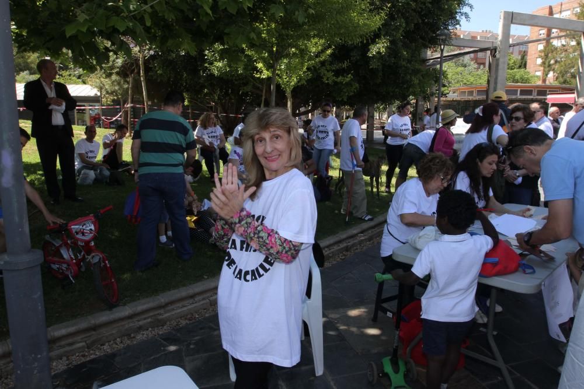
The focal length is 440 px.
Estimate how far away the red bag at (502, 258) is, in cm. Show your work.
Opposite edges: (483, 259), (521, 259)
Real size ≈ 22.7 cm
Size in pixels = 521 - 483 = 38 px
Distance from the camera = focal length × real size / size in pixels = 440 × 22.7 / 38 = 262.8 cm
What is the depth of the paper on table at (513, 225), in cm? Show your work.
Opposite edges: (490, 219), (534, 228)
Real size ≈ 37.5 cm
Size in pixels = √((534 - 490)² + (228 - 219)²) = 45 px
Distance from the camera = focal length × real size / size in pixels = 440 × 37.5 / 45 = 366.7 cm
